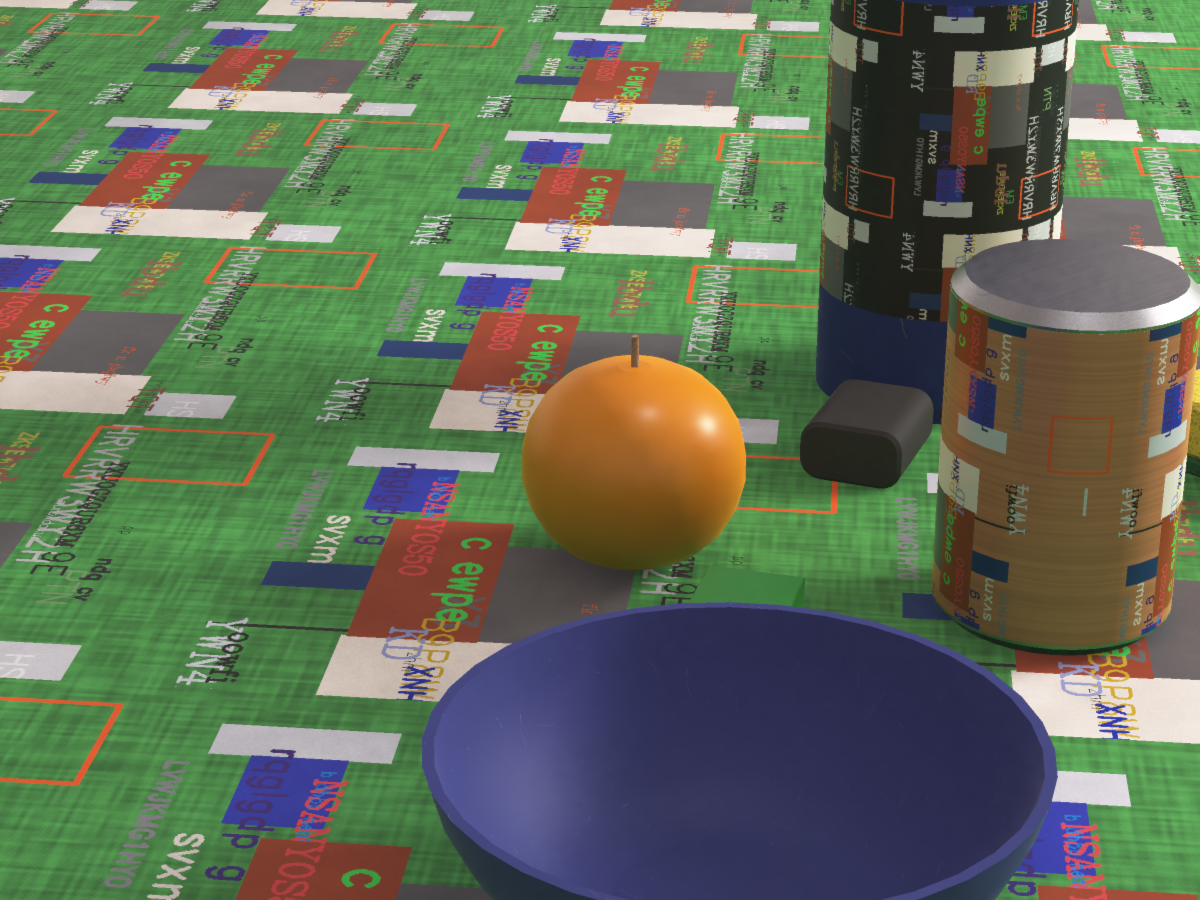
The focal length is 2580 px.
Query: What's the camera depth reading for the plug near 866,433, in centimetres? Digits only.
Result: 88.4
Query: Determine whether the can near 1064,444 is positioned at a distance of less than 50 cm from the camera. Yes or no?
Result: No
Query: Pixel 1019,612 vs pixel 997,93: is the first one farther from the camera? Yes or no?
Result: No
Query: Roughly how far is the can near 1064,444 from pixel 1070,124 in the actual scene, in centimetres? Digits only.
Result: 59.5
